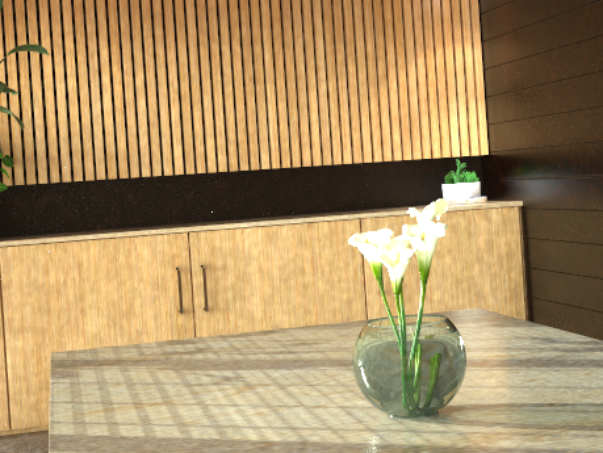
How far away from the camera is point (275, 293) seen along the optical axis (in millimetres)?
8219

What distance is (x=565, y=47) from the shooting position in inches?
300

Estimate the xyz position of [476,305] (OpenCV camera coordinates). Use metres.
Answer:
(1.28, 0.58, 8.53)

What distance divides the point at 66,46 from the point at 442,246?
121 inches

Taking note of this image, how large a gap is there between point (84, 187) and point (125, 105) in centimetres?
67

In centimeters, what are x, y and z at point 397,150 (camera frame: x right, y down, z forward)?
(75, -59, 900)

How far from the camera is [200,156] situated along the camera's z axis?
8.69 m

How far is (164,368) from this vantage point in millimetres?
4113

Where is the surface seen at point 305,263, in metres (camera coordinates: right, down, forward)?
(0.03, 0.26, 8.25)

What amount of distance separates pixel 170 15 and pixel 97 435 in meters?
5.94

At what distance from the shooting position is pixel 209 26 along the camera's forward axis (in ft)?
28.5

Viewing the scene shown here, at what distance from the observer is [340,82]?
8.90 metres

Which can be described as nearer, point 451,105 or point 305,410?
point 305,410

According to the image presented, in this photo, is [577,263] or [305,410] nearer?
[305,410]

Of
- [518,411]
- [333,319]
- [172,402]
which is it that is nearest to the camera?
[518,411]

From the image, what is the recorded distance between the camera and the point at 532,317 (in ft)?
28.1

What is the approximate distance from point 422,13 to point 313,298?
247 centimetres

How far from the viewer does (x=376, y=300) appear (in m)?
8.37

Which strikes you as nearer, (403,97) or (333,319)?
(333,319)

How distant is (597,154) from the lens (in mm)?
7298

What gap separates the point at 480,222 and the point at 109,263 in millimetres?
2663

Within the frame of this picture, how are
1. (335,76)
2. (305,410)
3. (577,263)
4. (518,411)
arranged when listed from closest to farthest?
(518,411)
(305,410)
(577,263)
(335,76)

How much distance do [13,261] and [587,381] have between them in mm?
5346
